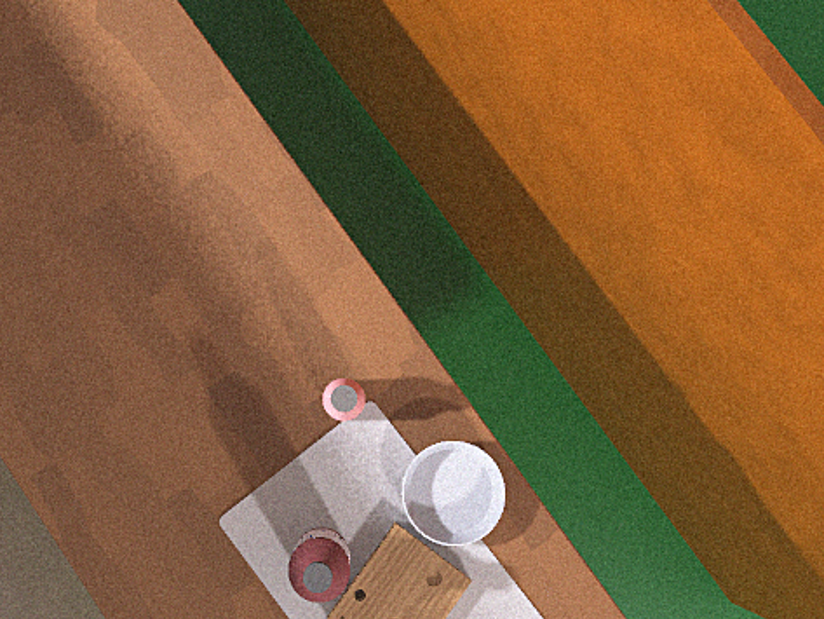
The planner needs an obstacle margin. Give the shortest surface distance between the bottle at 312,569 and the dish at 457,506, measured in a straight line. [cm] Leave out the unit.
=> 7.9
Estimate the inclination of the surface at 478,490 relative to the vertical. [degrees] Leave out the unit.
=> 90
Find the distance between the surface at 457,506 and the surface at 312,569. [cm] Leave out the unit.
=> 22.8
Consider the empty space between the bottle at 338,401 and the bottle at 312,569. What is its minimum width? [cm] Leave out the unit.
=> 12.9
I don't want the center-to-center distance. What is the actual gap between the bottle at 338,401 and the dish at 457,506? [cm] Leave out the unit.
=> 8.3
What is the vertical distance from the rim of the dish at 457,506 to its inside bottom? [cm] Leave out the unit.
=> 2.7
